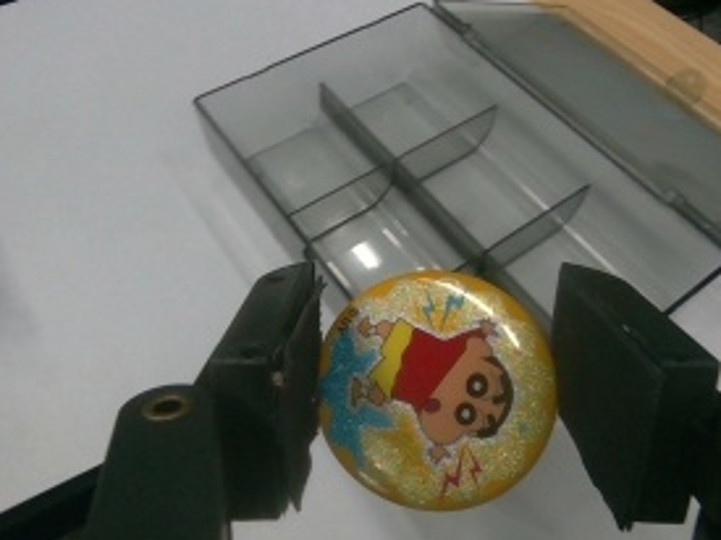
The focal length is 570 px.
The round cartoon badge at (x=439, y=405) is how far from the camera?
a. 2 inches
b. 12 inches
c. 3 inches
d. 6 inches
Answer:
c
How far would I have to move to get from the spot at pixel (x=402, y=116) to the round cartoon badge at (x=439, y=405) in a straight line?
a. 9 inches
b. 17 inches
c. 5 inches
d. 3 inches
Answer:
a
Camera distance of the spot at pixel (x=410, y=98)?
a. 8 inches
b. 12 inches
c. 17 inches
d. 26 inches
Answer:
b
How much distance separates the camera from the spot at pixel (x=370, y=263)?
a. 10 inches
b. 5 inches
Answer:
a
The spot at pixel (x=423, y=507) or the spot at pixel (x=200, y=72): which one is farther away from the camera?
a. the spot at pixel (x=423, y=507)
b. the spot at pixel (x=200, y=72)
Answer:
b
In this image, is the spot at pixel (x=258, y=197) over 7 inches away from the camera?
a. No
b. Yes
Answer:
b
